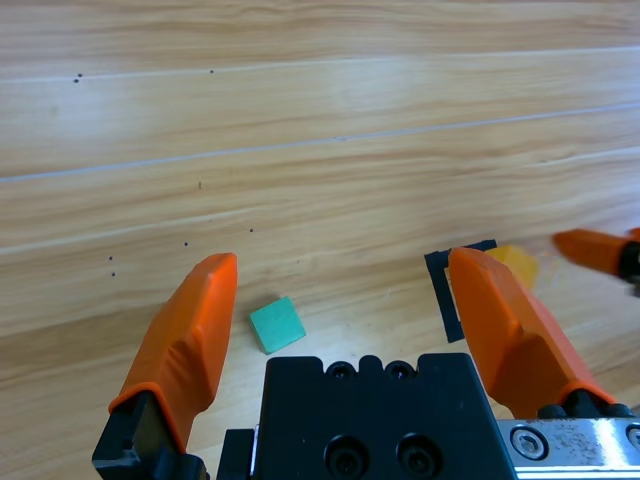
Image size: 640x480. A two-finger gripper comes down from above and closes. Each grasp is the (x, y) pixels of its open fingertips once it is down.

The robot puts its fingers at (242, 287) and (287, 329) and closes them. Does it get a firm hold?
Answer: No

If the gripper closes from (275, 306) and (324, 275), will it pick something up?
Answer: No

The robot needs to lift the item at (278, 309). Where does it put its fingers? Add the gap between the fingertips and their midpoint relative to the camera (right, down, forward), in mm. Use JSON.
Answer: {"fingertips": [[244, 339], [302, 311]], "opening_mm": 63, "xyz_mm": [-44, 81, 386]}

